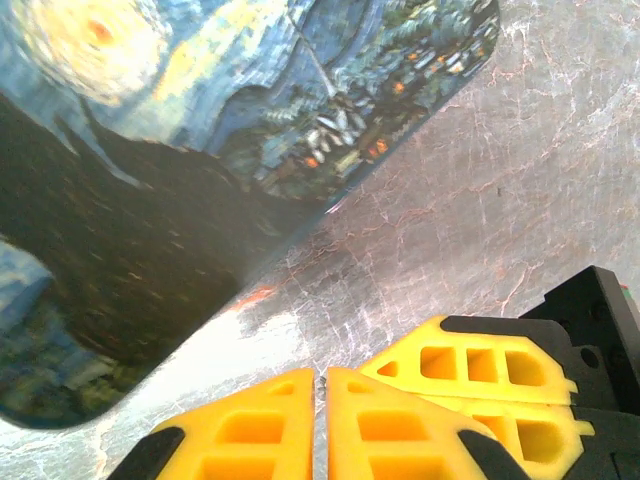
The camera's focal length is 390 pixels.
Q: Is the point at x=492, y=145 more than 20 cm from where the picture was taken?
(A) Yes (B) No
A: (A) Yes
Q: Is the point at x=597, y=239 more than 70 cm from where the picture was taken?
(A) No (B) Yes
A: (A) No
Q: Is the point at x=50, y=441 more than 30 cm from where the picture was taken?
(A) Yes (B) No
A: (B) No
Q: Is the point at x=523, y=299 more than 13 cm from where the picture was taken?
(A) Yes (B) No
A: (A) Yes
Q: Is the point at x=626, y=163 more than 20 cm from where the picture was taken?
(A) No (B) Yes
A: (B) Yes
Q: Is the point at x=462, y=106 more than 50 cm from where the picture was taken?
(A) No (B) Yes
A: (A) No
